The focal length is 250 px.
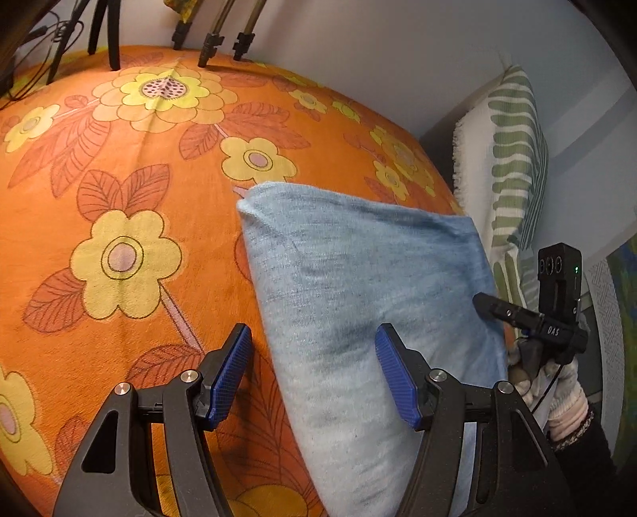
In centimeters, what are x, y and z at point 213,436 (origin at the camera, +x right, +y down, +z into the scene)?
(-4.9, 8.4, 9.0)

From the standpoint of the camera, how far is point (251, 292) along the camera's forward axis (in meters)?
0.14

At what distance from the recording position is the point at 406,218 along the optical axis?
0.544 feet

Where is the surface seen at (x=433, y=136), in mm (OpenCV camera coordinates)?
(338, -365, 568)

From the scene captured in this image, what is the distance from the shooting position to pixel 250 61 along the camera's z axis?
30.1 centimetres

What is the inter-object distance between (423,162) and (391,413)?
0.53 m

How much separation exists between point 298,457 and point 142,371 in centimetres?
9.4

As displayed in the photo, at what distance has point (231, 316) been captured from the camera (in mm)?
125

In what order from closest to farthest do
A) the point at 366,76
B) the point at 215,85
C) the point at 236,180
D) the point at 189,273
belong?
the point at 189,273 → the point at 236,180 → the point at 215,85 → the point at 366,76

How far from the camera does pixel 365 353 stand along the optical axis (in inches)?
4.38

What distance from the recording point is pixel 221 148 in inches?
6.96

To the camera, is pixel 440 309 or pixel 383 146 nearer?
pixel 440 309

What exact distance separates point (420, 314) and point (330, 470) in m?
0.10

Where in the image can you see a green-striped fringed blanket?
[513, 158]

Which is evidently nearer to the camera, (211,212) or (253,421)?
(253,421)

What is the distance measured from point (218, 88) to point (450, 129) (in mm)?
591

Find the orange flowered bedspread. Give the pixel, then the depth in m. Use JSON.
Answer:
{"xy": [119, 167], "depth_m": 0.120}

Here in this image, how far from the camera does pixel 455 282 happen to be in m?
0.17

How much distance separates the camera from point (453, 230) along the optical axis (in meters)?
0.20
